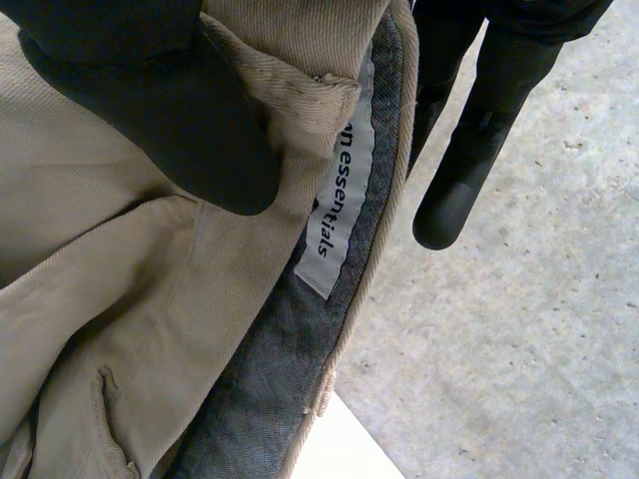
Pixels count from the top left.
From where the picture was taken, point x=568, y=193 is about 602 mm away.
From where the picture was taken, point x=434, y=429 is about 647 mm away.
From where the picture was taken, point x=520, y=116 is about 633 mm away.
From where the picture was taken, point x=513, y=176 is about 631 mm away.
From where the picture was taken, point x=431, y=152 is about 680 mm away.
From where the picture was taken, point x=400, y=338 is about 677 mm away.
